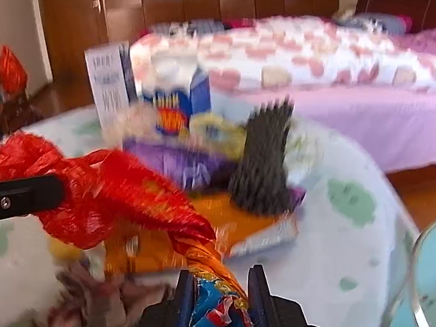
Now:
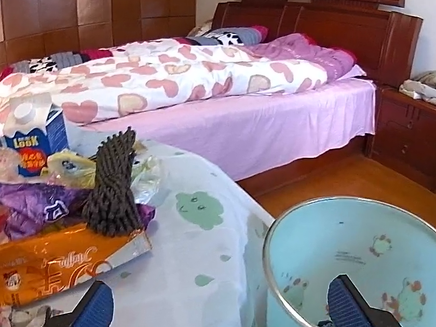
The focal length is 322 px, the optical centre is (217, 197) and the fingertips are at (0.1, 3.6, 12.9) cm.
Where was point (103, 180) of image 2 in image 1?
[256, 151]
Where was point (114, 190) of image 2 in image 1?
[268, 164]
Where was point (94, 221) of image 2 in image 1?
[241, 195]
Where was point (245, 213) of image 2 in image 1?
[394, 215]
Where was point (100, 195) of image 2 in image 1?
[253, 168]
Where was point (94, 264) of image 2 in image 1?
[230, 243]
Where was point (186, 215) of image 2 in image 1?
[337, 206]
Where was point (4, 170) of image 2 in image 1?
[141, 126]
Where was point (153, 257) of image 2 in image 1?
[297, 247]
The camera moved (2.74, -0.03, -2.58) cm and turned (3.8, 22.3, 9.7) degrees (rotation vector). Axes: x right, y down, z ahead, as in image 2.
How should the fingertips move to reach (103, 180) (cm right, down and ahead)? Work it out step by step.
Same point in image 1: (256, 151)
Lens distortion: too large to triangulate
Depth by eye ≈ 25.0 cm
Right of the camera ≈ -9.3 cm
Down from the camera ≈ -1.4 cm
From the fingertips = (right, down, depth) − fingertips = (-9.3, -1.4, 25.0) − (0.1, 3.6, 12.9) = (-9.4, -5.0, 12.1) cm
Is that point where the fingertips would close? no
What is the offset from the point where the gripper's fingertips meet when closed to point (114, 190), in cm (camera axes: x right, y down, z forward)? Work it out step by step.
Same point in image 1: (268, 164)
Lens distortion: too large to triangulate
Depth by eye ≈ 24.0 cm
Right of the camera ≈ -7.9 cm
Down from the camera ≈ -0.6 cm
From the fingertips = (right, down, depth) − fingertips = (-7.9, -0.6, 24.0) − (0.1, 3.6, 12.9) = (-8.0, -4.2, 11.1) cm
Is that point where the fingertips would close? no
